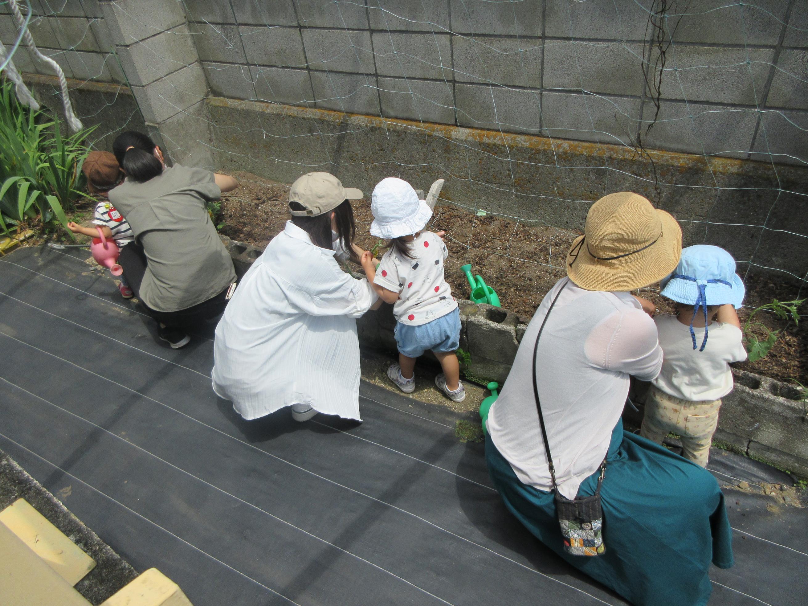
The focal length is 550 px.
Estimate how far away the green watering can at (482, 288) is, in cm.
295.5
